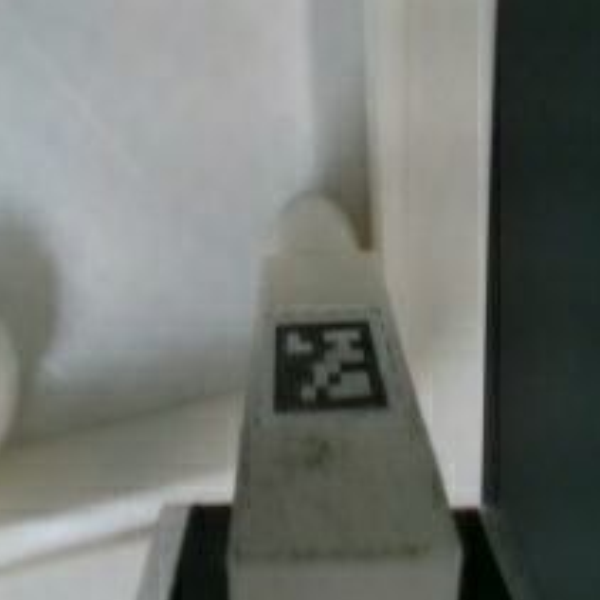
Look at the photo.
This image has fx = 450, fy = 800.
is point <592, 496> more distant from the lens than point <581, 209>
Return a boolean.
true
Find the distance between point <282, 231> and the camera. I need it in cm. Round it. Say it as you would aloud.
fourteen centimetres
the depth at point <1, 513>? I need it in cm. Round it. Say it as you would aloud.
fourteen centimetres
